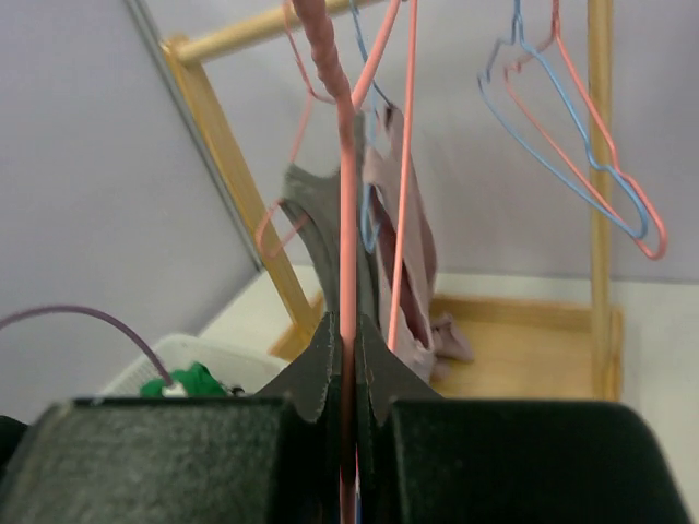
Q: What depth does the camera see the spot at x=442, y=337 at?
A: 0.721 meters
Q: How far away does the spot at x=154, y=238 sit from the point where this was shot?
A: 0.971 meters
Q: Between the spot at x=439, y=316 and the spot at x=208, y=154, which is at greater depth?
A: the spot at x=208, y=154
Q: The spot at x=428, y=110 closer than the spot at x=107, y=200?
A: yes
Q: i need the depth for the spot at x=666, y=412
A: 0.549 meters
